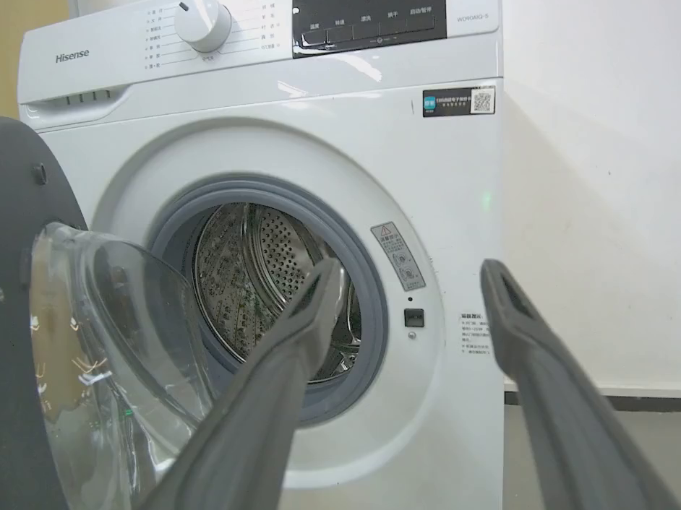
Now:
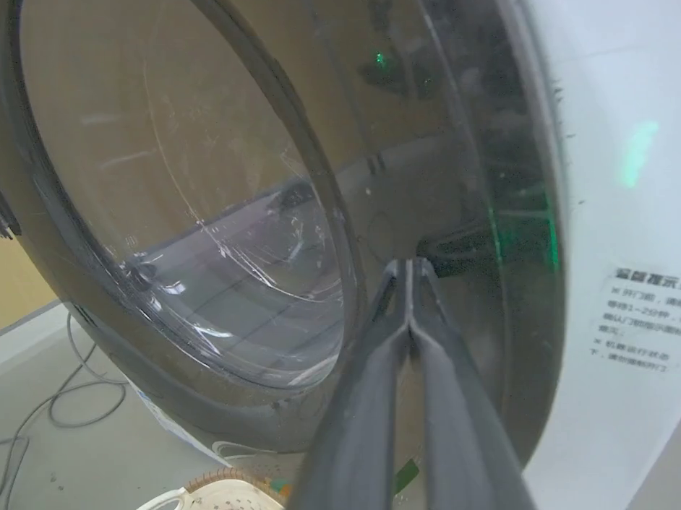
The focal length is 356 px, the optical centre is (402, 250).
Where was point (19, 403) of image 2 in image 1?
out of view
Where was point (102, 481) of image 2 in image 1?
out of view
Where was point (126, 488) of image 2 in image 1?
out of view
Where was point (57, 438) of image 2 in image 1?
out of view
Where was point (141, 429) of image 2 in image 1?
out of view
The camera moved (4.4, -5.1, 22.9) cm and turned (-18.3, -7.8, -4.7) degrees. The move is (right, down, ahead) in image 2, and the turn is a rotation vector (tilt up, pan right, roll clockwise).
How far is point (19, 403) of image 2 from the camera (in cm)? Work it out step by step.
Match in image 1: out of view, so can't triangulate
Depth by eye ~ 66.3 cm
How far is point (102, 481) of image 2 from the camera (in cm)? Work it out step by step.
Match in image 1: out of view, so can't triangulate
Depth by eye ~ 53.5 cm
